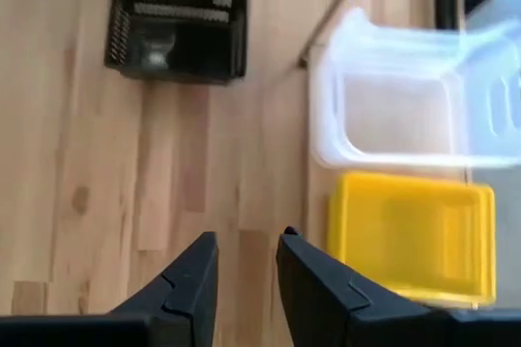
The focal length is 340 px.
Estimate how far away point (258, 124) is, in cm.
43.7
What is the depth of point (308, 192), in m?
0.434
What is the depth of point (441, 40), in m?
0.427
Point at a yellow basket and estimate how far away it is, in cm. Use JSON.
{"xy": [412, 223], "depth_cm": 40.4}
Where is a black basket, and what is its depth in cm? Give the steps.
Location: (175, 40)
Edge pixels: (107, 41), (245, 41)
Apparent size = 245 - 107 = 138 px
Actual size ~ 17.5 cm
Distance from the camera = focal length * actual size / apparent size = 340 * 17.5 / 138 = 43.1 cm
